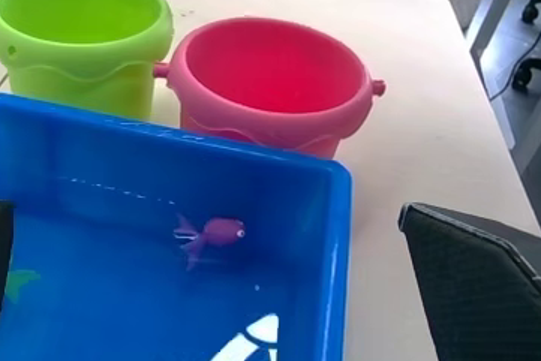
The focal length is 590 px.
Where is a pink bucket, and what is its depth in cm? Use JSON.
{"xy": [271, 83], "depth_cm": 39.8}
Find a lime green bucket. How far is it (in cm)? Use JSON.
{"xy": [68, 63], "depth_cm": 33.4}
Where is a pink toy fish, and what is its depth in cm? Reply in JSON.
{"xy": [221, 232], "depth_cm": 32.9}
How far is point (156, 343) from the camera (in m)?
0.292
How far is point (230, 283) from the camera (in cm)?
32.4
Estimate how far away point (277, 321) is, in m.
0.300
